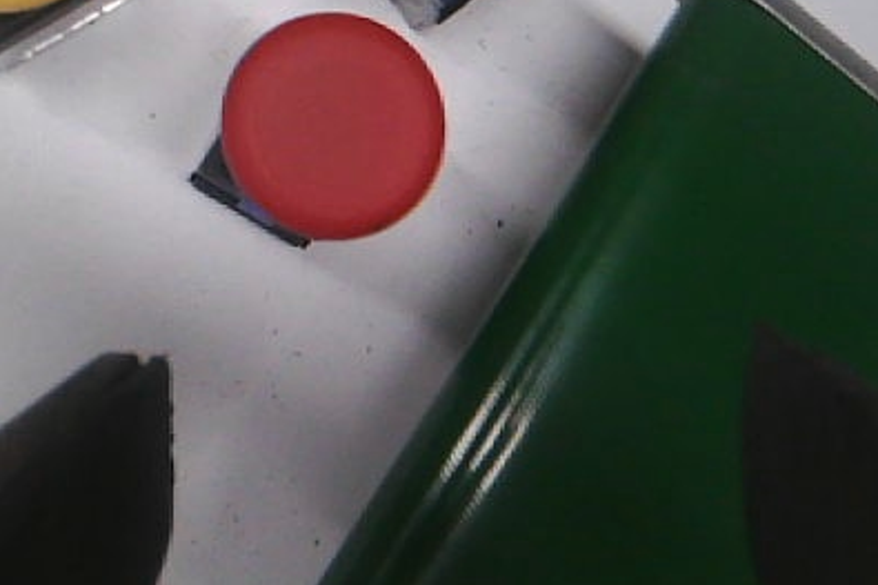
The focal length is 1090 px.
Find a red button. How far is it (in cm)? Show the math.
Pixel: (332, 114)
Opposite edges: (249, 54), (419, 196)
Span in the image = √((419 - 249)² + (196 - 54)²) = 222 px
Physical span ≈ 3.8 cm
Distance = focal length × physical span / span in the image = 1090 × 3.8 / 222 = 18.7 cm
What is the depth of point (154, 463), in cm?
11.2
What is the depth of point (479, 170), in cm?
27.0
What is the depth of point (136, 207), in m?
0.246
